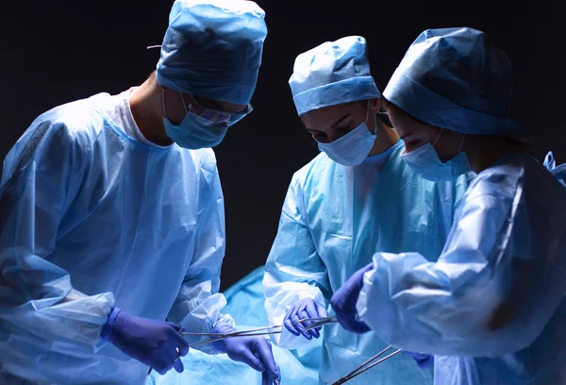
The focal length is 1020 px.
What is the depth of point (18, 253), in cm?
192.5
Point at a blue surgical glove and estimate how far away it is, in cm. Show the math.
Position in the image: (147, 340)
Endpoints: (107, 323), (185, 355)
Apparent span = √((185 − 107)² + (355 − 323)²) = 84 px
Actual span ≈ 16.6 cm
Depth = focal length × actual span / apparent span = 1020 × 16.6 / 84 = 201.6 cm
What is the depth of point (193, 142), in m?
2.104
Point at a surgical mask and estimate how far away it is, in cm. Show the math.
Position in the image: (435, 165)
Endpoints: (401, 157), (471, 167)
Apparent span = √((471 − 401)² + (167 − 157)²) = 71 px
Actual span ≈ 13.9 cm
Depth = focal length × actual span / apparent span = 1020 × 13.9 / 71 = 199.7 cm
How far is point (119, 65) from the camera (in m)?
2.874
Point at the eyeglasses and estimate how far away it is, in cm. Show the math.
Position in the image: (216, 112)
Endpoints: (185, 105), (242, 117)
Apparent span = √((242 − 185)² + (117 − 105)²) = 58 px
Actual span ≈ 12.1 cm
Depth = focal length × actual span / apparent span = 1020 × 12.1 / 58 = 212.8 cm
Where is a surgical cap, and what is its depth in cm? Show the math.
Position in the image: (456, 82)
Endpoints: (401, 62), (509, 102)
Apparent span = √((509 − 401)² + (102 − 62)²) = 115 px
Actual span ≈ 21.7 cm
Depth = focal length × actual span / apparent span = 1020 × 21.7 / 115 = 192.5 cm
